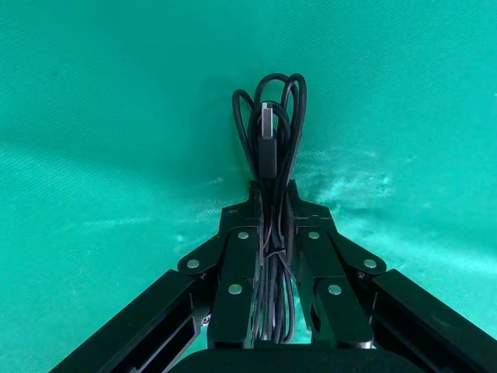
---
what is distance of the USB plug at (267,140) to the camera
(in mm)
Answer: Somewhere near 143 millimeters.
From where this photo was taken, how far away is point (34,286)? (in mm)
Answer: 171 millimeters or so.
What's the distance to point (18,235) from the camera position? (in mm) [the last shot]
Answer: Roughly 164 millimeters.
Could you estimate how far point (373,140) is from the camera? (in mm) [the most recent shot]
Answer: Around 176 millimeters.
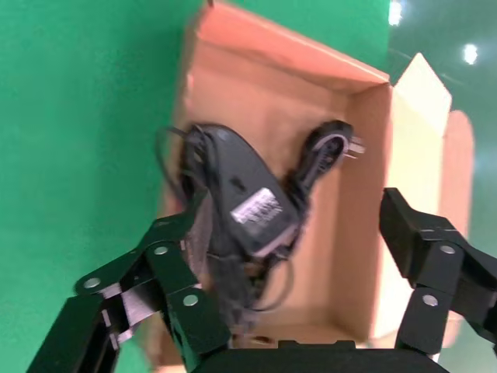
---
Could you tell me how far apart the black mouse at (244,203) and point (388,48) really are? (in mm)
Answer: It comes to 278 millimeters.
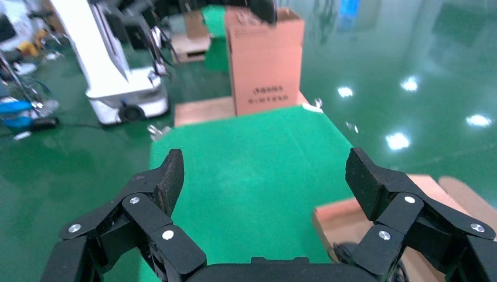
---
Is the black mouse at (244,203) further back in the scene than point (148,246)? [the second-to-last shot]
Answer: yep
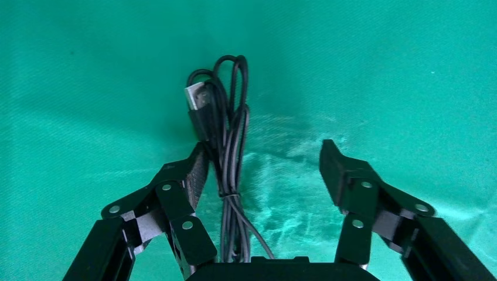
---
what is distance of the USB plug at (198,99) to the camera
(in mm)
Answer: Around 147 millimeters.
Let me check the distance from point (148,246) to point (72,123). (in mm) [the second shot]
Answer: Straight line: 160 millimeters.
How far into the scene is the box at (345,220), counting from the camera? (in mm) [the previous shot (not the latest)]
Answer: It's about 554 millimeters away.
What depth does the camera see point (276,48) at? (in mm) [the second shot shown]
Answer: I'd estimate 274 millimeters.
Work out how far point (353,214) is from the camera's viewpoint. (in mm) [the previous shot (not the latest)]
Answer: Looks like 562 millimeters.
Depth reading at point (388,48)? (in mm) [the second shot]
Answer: Its depth is about 388 millimeters.
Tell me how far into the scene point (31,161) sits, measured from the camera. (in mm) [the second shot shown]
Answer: Point (31,161) sits about 224 millimeters away.
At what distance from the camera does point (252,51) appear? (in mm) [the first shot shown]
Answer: Roughly 158 millimeters from the viewpoint.
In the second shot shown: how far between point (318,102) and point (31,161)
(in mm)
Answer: Close to 238 millimeters.
